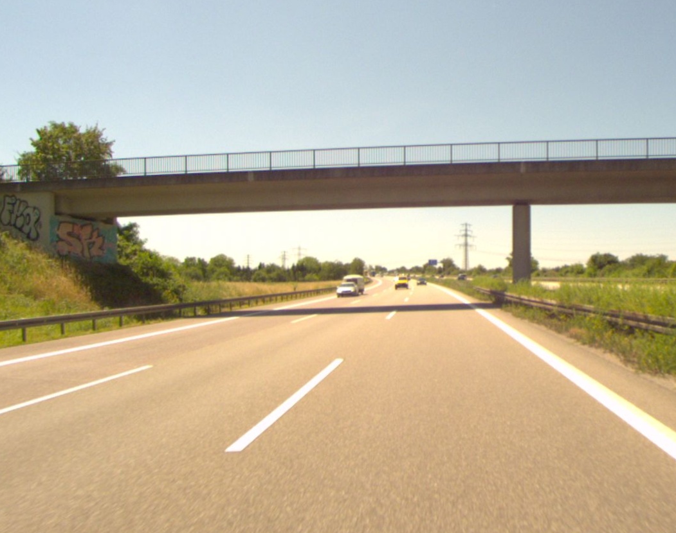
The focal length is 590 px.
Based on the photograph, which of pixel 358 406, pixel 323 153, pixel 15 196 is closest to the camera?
pixel 358 406

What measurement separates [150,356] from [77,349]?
430 cm

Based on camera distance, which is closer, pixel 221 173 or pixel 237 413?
pixel 237 413

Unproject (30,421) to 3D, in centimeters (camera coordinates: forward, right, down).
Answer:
(826, -382, 201)

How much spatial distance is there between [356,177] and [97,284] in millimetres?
16094

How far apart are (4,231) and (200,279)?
15.2m

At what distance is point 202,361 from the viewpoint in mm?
13462

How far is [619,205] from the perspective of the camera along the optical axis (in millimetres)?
30282

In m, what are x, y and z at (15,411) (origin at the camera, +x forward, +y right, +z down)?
(9.12, -4.41, 2.07)

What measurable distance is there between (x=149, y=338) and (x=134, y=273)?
19707 mm

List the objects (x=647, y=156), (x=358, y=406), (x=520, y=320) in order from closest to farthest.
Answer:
(x=358, y=406) < (x=520, y=320) < (x=647, y=156)

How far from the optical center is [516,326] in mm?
17688

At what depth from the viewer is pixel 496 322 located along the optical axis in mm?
19444

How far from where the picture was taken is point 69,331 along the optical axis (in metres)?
26.2

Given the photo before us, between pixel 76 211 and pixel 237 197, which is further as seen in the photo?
pixel 76 211

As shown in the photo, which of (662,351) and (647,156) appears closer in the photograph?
(662,351)

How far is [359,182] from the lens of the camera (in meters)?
31.5

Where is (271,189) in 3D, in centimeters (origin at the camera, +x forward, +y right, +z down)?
(3384, -329, -423)

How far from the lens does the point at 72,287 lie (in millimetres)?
32034

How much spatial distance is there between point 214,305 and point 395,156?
18.4 m

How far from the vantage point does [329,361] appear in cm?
1215

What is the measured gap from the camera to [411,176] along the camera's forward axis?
29539 mm

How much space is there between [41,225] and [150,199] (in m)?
5.93
